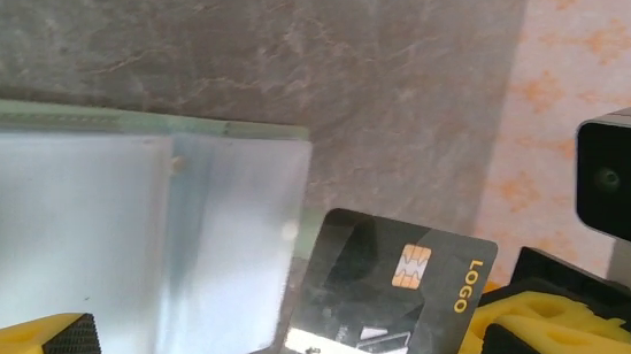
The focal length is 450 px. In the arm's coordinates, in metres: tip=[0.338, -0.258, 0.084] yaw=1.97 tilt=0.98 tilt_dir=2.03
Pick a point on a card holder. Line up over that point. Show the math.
Card holder: pixel (94, 224)
Spot straight below the gripper: (109, 247)
Offset right in the picture: about -0.003 m
Offset up in the picture: about 0.009 m
Picture right, in the arm's axes = (cos(yaw), sin(yaw)) = (cos(1.97), sin(1.97)) = (-0.389, 0.921)
Picture up, in the arm's axes = (-sin(yaw), cos(yaw)) = (-0.921, -0.389)
Move = offset right * picture right + offset up * picture up = -0.003 * (-0.389, 0.921) + 0.009 * (-0.921, -0.389) = (-0.007, -0.006) m
Target = tip + move = (0.338, -0.258) + (-0.007, -0.006) = (0.331, -0.264) m
Distance to move = sqrt((-0.007)^2 + (-0.006)^2) = 0.009 m
Lined up to begin with (within 0.02 m)? 0.009 < 0.02, so yes
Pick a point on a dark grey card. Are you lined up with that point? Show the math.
Dark grey card: pixel (393, 333)
Spot straight below the gripper: (109, 247)
Offset right in the picture: about 0.031 m
Offset up in the picture: about -0.017 m
Picture right, in the arm's axes = (cos(yaw), sin(yaw)) = (cos(1.97), sin(1.97)) = (-0.389, 0.921)
Picture up, in the arm's axes = (-sin(yaw), cos(yaw)) = (-0.921, -0.389)
Move = offset right * picture right + offset up * picture up = 0.031 * (-0.389, 0.921) + (-0.017) * (-0.921, -0.389) = (0.004, 0.035) m
Target = tip + move = (0.338, -0.258) + (0.004, 0.035) = (0.342, -0.223) m
Distance to move = sqrt(0.004^2 + 0.035^2) = 0.035 m
Lined up (within 0.02 m)? 0.035 >= 0.02, so no
